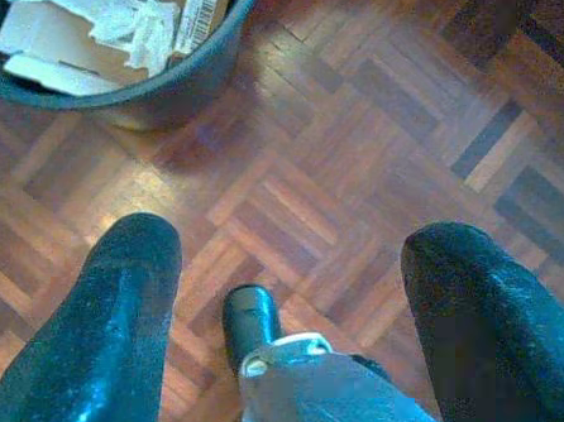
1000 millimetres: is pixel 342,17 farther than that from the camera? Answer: no
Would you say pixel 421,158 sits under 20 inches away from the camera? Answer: no
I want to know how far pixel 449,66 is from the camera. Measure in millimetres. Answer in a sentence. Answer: In this image, the depth of pixel 449,66 is roughly 666 millimetres.
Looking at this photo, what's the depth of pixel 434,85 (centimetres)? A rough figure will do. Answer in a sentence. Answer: The range from the camera to pixel 434,85 is 66 centimetres.
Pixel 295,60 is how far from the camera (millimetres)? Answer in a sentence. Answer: The depth of pixel 295,60 is 654 millimetres.
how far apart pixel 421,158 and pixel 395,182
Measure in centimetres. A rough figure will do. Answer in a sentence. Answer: Between pixel 421,158 and pixel 395,182, the distance is 5 centimetres.
